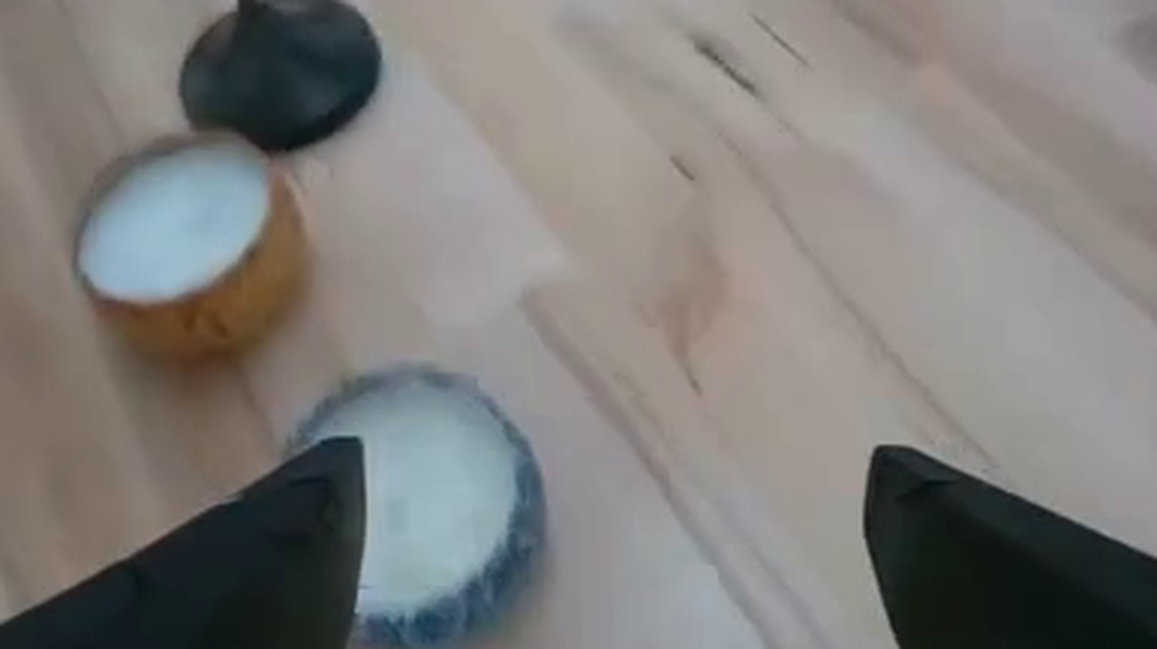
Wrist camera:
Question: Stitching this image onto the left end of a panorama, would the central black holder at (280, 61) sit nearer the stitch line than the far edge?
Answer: No.

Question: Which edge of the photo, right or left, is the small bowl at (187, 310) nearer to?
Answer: Left.

